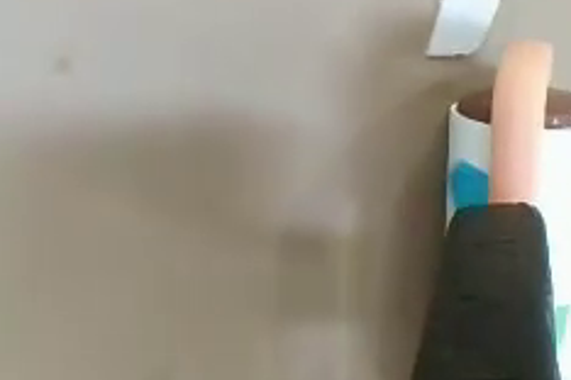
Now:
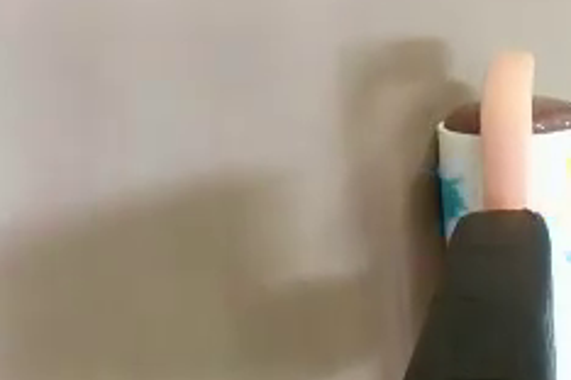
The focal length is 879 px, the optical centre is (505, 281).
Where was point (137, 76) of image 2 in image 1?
out of view
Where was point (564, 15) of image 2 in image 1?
out of view
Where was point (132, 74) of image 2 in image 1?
out of view
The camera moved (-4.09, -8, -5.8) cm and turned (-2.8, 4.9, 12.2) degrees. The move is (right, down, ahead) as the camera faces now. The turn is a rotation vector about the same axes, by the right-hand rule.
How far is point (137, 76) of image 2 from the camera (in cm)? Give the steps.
Same point in image 1: out of view, so can't triangulate
Depth by eye ~ 15.8 cm
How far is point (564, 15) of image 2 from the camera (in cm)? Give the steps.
Same point in image 1: out of view, so can't triangulate
Depth by eye ~ 31.3 cm
